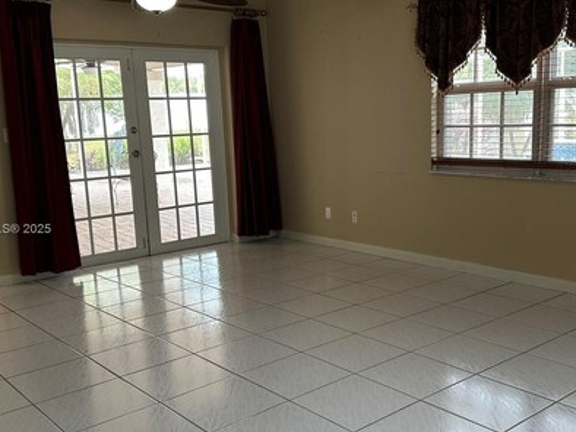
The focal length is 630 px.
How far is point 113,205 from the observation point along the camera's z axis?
19.2ft

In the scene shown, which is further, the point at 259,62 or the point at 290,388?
the point at 259,62

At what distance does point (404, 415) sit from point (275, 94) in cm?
443

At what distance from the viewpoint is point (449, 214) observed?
5.02m

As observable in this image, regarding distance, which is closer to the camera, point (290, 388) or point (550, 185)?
point (290, 388)

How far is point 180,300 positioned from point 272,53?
3.00 m

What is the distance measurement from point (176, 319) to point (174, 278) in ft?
3.64

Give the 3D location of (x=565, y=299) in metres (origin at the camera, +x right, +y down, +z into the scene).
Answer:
(1.87, 0.56, 4.14)

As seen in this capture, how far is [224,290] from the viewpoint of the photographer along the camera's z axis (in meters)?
4.81

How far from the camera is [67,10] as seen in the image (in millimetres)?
5341

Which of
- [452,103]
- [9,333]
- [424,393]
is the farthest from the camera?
[452,103]

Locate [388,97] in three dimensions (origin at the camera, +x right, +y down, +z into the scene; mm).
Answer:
(859, -1011, 5383)

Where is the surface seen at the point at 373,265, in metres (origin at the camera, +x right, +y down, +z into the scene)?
(0.73, 0.43, 5.36)

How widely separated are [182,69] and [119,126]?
86 centimetres

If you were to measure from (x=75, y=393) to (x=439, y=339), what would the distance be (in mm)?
1943

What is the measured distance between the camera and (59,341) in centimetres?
385

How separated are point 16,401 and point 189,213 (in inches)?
137

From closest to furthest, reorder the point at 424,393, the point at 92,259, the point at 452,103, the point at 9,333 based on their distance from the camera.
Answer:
the point at 424,393, the point at 9,333, the point at 452,103, the point at 92,259

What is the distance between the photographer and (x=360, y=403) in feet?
9.25

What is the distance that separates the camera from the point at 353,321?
3.94 m

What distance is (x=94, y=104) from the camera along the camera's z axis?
5.65 meters

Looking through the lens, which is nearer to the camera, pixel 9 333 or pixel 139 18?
pixel 9 333

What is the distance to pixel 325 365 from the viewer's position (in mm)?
3263
